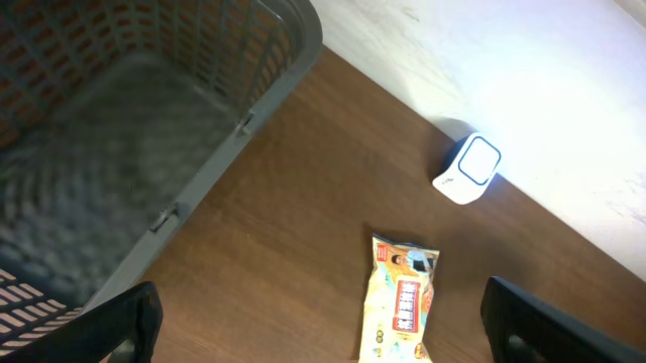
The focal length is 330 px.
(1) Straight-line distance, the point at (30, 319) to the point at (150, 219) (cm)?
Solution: around 16.8 centimetres
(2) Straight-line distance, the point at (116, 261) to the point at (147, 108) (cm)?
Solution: around 23.5 centimetres
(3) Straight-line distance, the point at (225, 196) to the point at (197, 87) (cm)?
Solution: around 18.9 centimetres
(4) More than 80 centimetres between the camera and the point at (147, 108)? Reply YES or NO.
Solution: NO
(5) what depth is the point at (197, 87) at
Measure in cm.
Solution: around 54.7 centimetres
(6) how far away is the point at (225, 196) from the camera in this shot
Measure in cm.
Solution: around 54.1 centimetres
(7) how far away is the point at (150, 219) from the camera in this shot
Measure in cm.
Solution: around 46.6 centimetres
